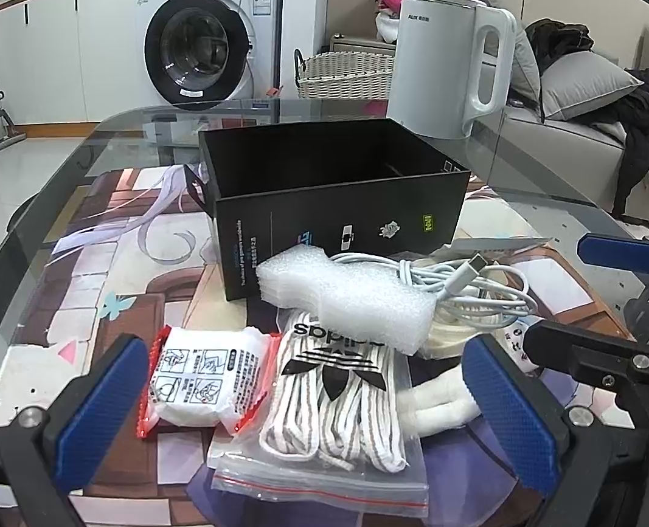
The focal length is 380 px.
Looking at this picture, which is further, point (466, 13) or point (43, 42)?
point (43, 42)

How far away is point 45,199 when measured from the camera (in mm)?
316

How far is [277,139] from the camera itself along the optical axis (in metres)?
0.288

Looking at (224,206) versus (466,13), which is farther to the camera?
(466,13)

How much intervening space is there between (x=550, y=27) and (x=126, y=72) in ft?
6.256

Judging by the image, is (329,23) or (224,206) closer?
(224,206)

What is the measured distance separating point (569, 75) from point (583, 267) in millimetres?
1330

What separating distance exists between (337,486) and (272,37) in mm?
1459

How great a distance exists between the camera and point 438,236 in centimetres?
27.2

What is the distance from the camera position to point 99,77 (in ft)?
4.563

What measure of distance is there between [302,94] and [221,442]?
1.160 metres

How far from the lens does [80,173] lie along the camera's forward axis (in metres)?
0.367

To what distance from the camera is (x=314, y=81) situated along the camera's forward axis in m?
1.069

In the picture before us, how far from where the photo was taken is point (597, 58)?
1.067 meters

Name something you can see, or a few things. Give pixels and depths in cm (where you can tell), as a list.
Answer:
- white kettle (449, 61): 45.8 cm
- sofa (547, 146): 116.0 cm
- open black box (339, 194): 21.5 cm
- coiled white cable (478, 291)

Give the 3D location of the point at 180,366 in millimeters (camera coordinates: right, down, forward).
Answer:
(-67, 50, 163)

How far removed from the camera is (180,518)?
4.94 inches

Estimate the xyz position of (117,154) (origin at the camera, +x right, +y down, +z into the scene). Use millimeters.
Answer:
(-271, -138, 419)
